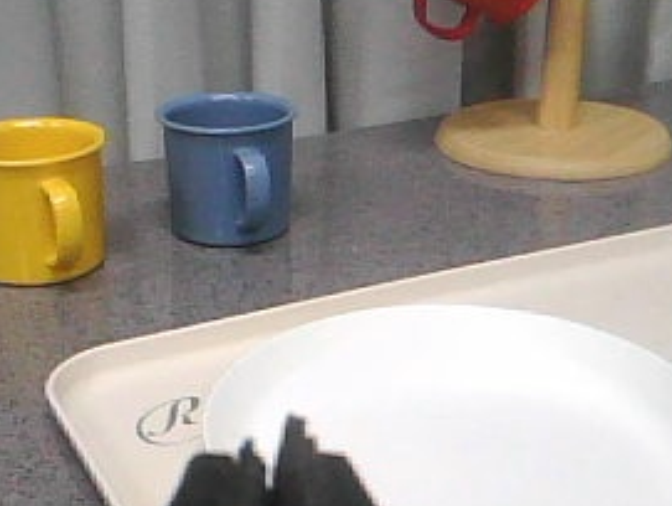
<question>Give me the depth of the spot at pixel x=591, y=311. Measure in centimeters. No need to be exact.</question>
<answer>I'd estimate 58 cm.</answer>
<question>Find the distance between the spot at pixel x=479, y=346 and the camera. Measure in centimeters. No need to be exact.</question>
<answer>Approximately 52 cm.</answer>
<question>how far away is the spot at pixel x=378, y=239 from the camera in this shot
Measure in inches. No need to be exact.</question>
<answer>The depth is 26 in.</answer>
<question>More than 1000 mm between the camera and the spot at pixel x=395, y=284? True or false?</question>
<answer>false</answer>
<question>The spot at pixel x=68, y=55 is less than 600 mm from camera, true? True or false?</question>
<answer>false</answer>
